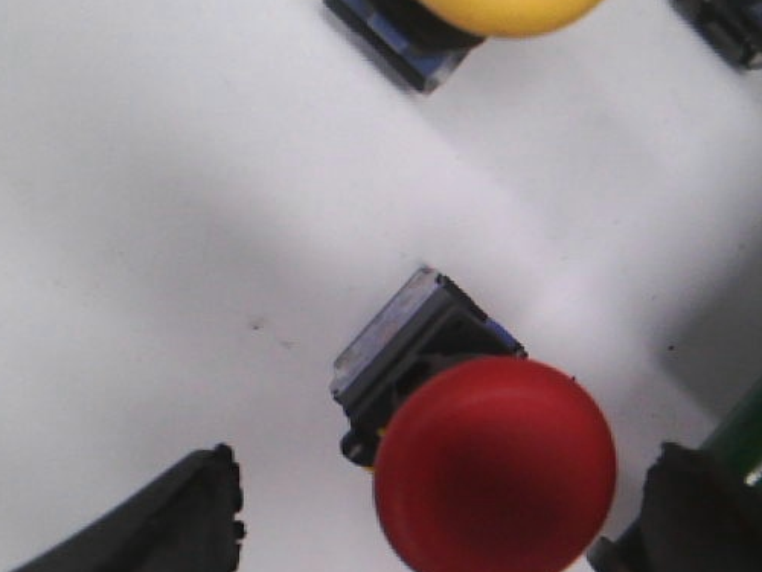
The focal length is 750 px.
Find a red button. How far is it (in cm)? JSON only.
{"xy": [496, 464], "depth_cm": 11.3}
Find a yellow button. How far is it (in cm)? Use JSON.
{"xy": [471, 22], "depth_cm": 10.2}
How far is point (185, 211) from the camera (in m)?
0.169
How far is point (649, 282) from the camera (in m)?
0.194
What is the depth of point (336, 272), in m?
0.179
